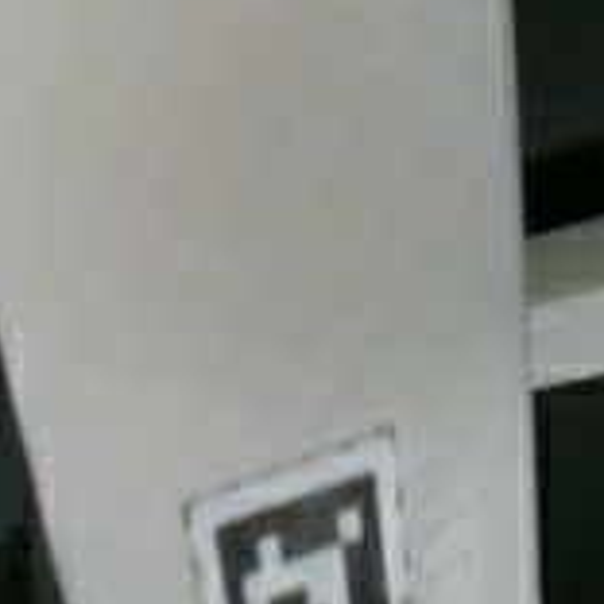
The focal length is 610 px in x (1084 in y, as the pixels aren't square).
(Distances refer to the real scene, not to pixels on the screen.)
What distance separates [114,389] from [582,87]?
207mm

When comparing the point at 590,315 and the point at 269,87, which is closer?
the point at 269,87

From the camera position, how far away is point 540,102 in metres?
0.23

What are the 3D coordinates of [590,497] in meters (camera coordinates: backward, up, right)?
(-0.274, -0.049, 0.128)

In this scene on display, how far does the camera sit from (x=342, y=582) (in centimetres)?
7.6

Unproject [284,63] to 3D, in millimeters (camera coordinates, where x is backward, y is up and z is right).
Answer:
(-60, 13, -2)

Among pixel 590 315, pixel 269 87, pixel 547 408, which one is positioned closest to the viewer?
pixel 269 87

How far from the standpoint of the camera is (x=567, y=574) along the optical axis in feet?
0.94

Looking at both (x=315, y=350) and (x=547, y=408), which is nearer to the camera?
(x=315, y=350)

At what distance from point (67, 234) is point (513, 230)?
0.05 m

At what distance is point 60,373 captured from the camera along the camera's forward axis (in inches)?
2.66

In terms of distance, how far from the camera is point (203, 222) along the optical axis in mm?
64

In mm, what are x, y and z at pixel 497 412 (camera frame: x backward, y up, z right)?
(-70, -7, 22)

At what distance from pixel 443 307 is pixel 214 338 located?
0.082 ft

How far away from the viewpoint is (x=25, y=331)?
0.217 feet

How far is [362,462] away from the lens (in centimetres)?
7.1

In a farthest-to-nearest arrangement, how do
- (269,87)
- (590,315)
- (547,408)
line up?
(547,408)
(590,315)
(269,87)

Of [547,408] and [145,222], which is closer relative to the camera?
[145,222]

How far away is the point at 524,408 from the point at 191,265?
39mm

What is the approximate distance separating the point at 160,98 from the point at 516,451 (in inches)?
1.79

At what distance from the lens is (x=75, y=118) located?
2.39 inches

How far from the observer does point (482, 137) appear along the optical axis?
0.06 m
